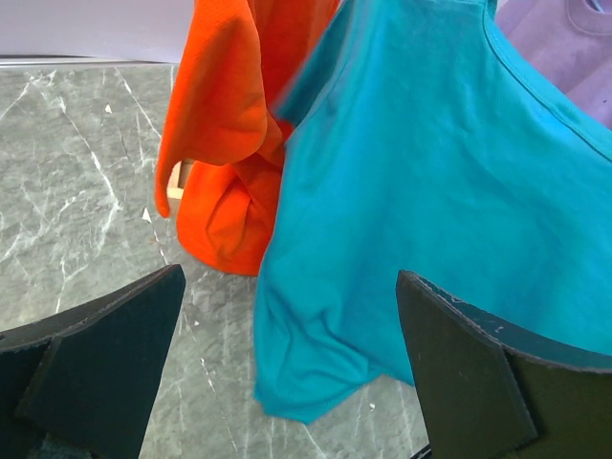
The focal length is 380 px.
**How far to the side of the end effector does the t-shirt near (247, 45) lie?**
Left by 2.6 cm

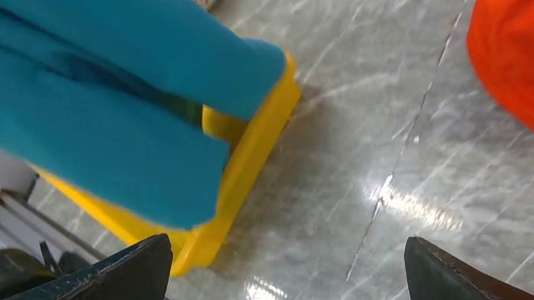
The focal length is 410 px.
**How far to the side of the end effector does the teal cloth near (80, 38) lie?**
Left by 12.1 cm

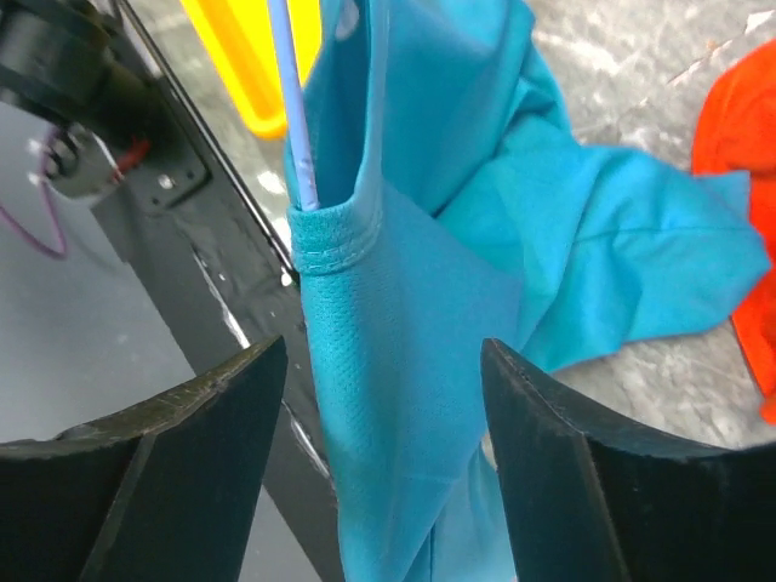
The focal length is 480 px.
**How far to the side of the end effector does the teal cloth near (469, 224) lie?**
Right by 5.7 cm

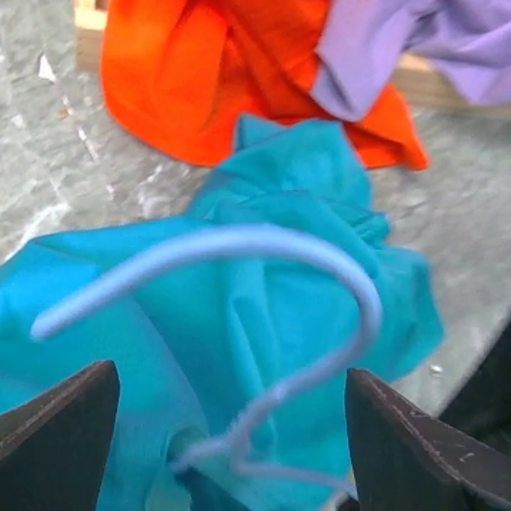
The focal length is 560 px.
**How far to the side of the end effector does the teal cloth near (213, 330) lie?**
Left by 1.9 cm

